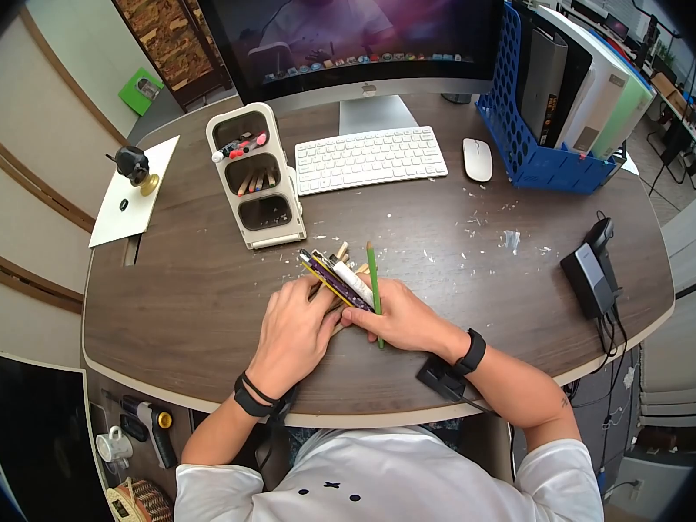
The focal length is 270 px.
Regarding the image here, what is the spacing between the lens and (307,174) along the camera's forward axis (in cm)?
48.1

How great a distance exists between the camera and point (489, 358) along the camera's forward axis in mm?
285

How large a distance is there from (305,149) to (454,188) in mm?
298

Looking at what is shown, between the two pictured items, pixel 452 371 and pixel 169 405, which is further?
pixel 169 405

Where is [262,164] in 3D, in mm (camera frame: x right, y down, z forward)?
(-156, -178, 450)

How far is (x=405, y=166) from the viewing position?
1.539ft

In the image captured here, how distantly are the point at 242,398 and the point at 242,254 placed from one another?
25.9 centimetres

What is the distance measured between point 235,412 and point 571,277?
23.36 inches

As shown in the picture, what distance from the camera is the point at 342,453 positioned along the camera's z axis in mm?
319

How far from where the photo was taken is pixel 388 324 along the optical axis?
1.024ft

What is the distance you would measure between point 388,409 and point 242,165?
17.88 inches

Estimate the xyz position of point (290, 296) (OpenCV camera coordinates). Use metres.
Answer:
(-0.075, 0.046, 0.343)

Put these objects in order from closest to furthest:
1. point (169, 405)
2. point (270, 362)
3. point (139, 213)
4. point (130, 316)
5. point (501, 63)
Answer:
1. point (270, 362)
2. point (501, 63)
3. point (130, 316)
4. point (169, 405)
5. point (139, 213)

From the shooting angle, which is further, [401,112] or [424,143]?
[401,112]

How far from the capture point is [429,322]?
30.2 cm

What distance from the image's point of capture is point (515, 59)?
0.31 metres

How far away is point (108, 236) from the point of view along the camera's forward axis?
53.1 cm

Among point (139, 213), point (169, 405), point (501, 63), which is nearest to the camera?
point (501, 63)

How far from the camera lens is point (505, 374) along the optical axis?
268mm

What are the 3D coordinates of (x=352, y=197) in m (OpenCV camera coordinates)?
(0.009, -0.113, 0.470)

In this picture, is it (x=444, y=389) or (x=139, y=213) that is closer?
(x=444, y=389)

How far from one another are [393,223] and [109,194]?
907mm

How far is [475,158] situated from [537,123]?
0.498ft
